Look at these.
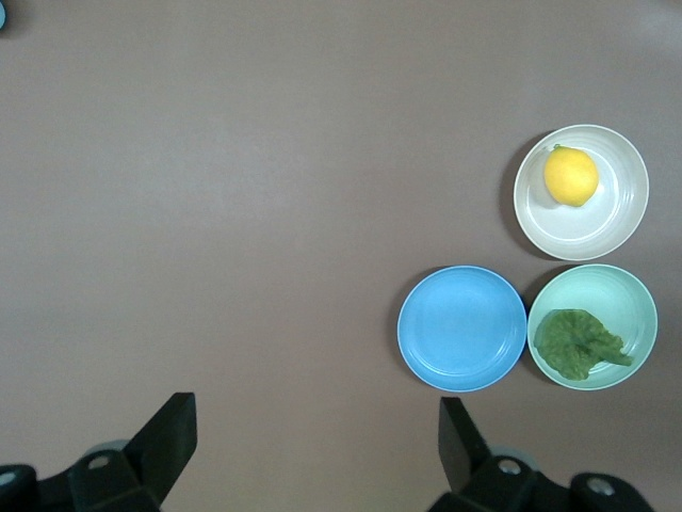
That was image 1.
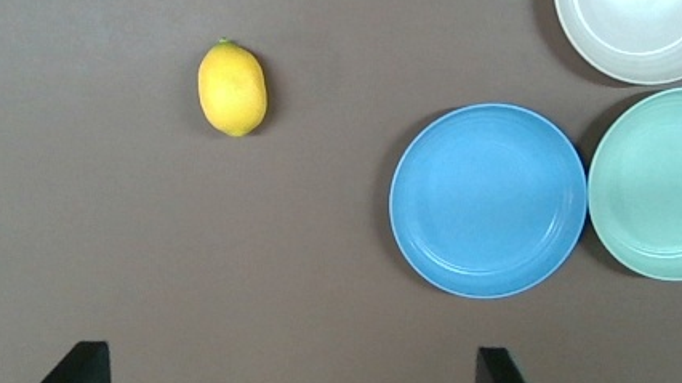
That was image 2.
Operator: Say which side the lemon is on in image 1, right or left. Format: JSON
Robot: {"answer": "right"}
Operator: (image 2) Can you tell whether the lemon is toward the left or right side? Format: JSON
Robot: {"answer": "left"}
